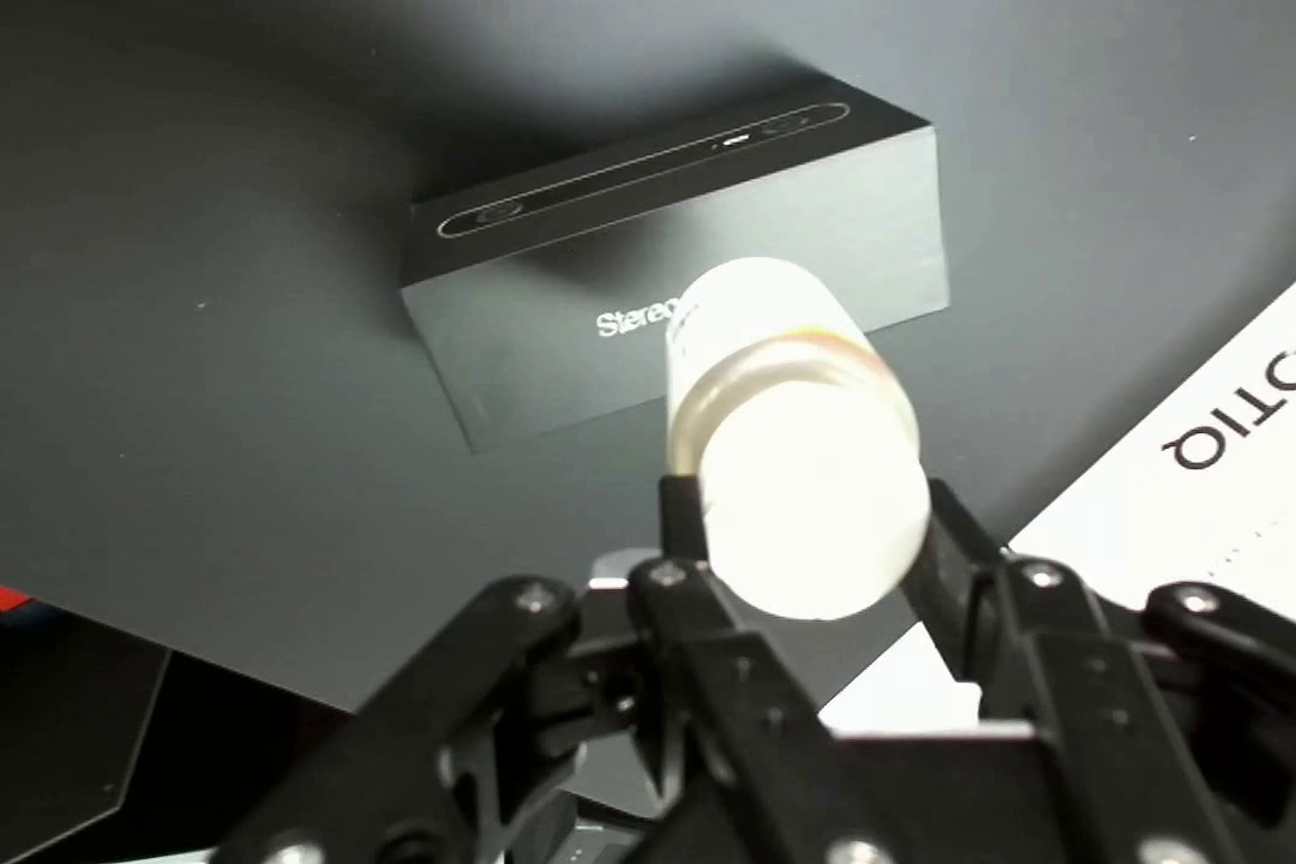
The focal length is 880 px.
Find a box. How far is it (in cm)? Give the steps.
Position in the image: (556, 256)
Edges: (422, 336), (936, 180)
Size in the image = √((936 - 422)² + (336 - 180)²) = 537 px
True size ≈ 19.7 cm
Depth = focal length × true size / size in the image = 880 × 19.7 / 537 = 32.3 cm
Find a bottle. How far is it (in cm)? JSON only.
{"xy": [791, 415], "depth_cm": 16.7}
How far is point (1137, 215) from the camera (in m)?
0.470
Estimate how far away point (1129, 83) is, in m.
0.432
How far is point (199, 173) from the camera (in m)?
0.372
